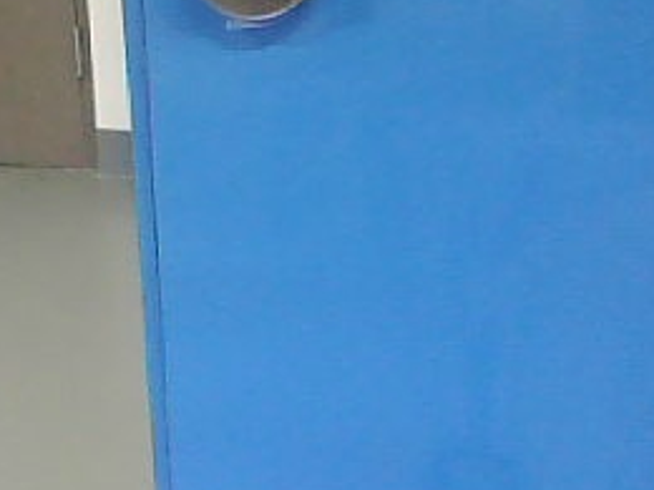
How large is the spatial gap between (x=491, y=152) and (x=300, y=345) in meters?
0.100

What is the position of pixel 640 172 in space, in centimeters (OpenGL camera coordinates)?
(10.0, 2.3, -41.5)

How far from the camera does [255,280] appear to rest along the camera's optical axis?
17.78 inches

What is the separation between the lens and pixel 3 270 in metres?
2.609

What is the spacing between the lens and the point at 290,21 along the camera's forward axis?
0.413 m

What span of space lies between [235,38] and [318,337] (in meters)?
0.112

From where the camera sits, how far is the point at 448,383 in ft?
1.484

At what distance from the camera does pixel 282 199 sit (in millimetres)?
438

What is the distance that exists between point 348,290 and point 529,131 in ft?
0.276

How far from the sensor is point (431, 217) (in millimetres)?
431

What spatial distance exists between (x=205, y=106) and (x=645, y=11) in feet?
0.473

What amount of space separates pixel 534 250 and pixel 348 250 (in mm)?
63

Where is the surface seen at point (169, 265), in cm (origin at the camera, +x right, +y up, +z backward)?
(-5.8, -0.7, -45.7)

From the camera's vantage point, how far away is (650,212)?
0.419 metres

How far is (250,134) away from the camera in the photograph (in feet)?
1.413

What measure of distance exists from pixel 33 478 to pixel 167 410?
1449 mm

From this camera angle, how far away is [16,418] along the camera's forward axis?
2.026 m

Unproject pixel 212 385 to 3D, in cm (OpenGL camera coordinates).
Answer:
(-4.4, -5.4, -47.0)
